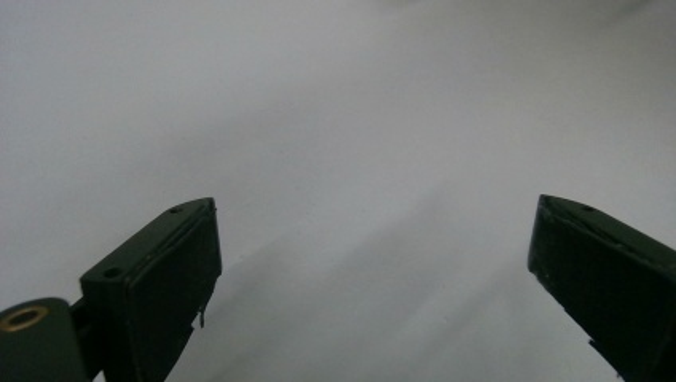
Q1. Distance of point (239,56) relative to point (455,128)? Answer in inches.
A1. 4 inches

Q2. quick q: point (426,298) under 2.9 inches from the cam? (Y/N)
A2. N

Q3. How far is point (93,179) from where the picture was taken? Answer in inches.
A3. 5 inches

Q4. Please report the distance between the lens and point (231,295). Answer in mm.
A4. 116 millimetres

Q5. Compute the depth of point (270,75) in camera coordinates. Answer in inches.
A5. 7 inches

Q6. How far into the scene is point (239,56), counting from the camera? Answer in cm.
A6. 17 centimetres

